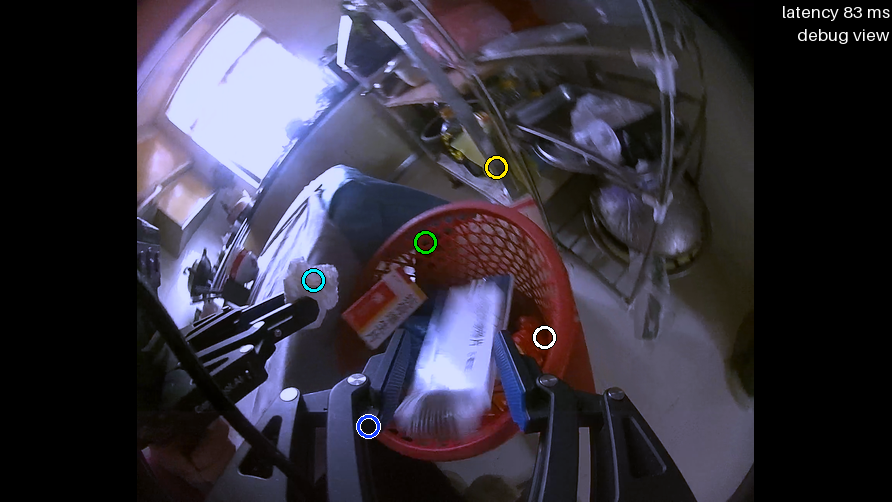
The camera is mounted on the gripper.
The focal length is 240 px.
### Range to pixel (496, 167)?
49.0cm

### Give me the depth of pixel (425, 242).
28.0cm

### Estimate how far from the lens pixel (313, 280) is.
15.2cm

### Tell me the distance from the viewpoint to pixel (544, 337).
22.7cm

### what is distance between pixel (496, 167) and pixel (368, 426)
53.1cm

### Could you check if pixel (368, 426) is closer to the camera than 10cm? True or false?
True

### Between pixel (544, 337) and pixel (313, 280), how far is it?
22.1cm

